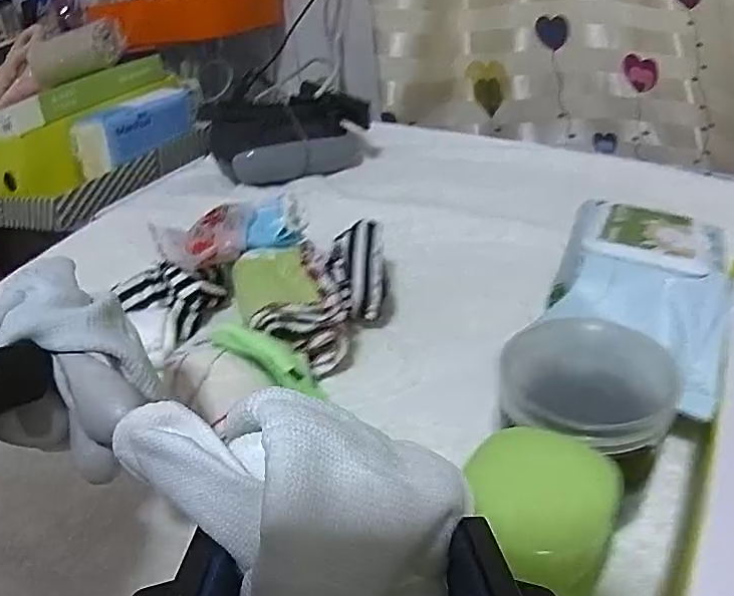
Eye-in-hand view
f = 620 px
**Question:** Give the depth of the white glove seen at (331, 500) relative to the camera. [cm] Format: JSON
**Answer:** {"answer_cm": 9.8}

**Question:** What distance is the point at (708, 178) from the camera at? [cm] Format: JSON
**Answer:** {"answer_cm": 54.1}

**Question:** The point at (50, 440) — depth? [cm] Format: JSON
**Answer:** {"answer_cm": 16.2}

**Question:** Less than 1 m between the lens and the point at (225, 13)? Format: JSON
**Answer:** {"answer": true}

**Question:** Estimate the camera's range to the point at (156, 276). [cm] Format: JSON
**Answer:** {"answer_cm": 37.3}

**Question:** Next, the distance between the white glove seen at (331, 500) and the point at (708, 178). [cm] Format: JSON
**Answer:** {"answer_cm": 58.2}

